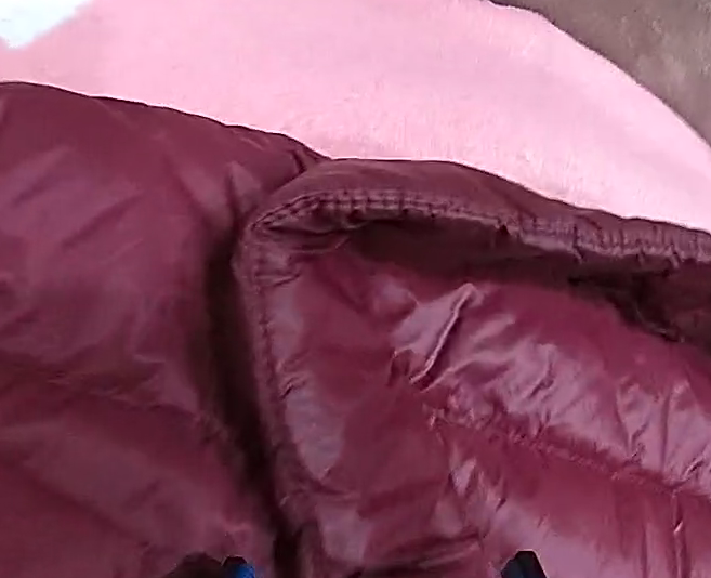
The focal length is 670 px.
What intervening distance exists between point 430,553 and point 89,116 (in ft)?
0.374

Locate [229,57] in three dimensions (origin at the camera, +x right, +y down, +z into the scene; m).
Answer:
(-0.037, -0.070, 0.191)

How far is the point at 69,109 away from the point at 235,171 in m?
0.040

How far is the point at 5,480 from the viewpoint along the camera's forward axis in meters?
0.098

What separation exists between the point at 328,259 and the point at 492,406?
59mm

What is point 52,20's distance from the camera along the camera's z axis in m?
0.170

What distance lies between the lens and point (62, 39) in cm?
16.8

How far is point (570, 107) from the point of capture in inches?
9.78

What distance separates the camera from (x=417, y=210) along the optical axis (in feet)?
0.406

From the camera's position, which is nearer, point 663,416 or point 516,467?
point 516,467

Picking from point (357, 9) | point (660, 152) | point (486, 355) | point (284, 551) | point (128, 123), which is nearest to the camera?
point (284, 551)

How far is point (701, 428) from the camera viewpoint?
18.5 cm

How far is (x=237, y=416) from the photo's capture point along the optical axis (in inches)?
4.82

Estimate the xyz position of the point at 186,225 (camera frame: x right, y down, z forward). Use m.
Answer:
(-0.034, -0.014, 0.134)

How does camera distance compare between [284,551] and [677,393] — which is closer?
[284,551]

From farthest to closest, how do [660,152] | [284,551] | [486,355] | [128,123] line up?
[660,152] > [486,355] > [128,123] > [284,551]

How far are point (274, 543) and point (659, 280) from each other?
0.393 feet

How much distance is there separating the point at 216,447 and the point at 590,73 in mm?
237

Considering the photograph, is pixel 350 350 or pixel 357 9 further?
pixel 357 9

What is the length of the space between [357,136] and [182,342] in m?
0.092

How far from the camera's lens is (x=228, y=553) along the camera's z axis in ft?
0.361

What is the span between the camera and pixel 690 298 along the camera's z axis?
0.177 m

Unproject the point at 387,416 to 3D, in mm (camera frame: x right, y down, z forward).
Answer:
(6, 24, 127)
